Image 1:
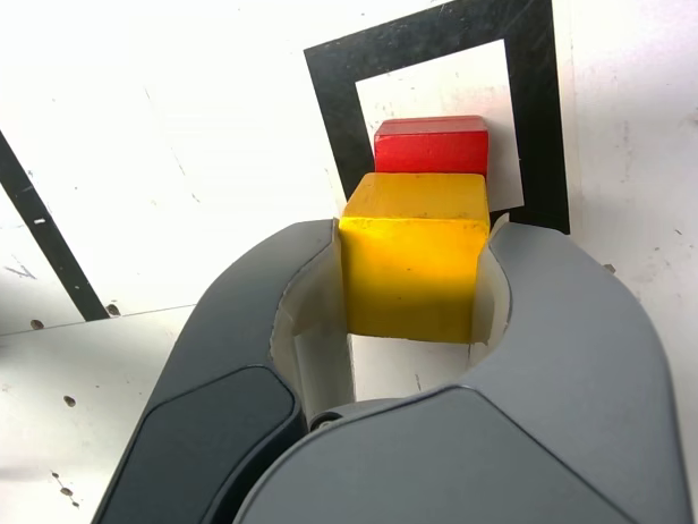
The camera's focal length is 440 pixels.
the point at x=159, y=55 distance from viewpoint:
198 millimetres
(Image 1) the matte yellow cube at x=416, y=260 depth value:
116 millimetres
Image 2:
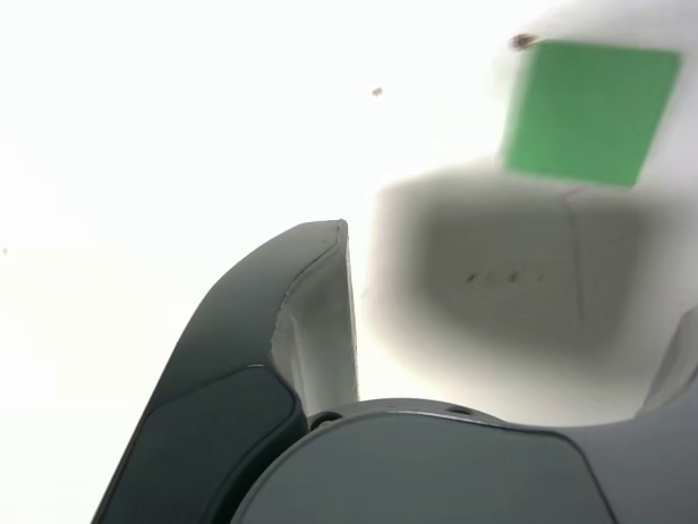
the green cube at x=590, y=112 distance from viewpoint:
137 millimetres
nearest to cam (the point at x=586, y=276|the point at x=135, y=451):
The point at x=135, y=451
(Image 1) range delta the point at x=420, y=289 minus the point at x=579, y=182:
-73 millimetres
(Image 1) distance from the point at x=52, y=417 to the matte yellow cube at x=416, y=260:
348 millimetres
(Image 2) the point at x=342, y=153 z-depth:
202 millimetres
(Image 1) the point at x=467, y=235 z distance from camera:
111 millimetres
